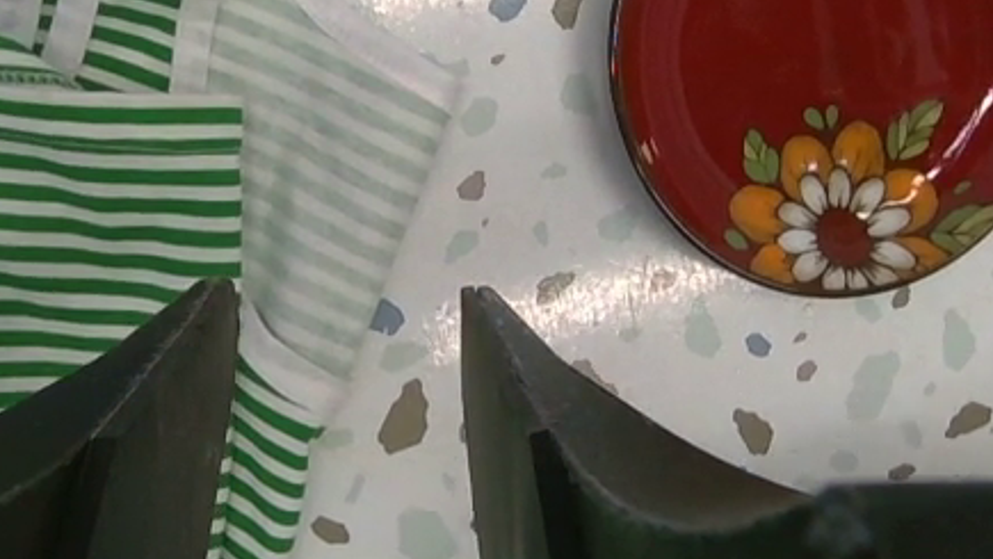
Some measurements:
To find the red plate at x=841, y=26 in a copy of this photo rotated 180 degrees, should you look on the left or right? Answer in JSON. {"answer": "left"}
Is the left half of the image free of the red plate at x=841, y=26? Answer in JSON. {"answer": "yes"}
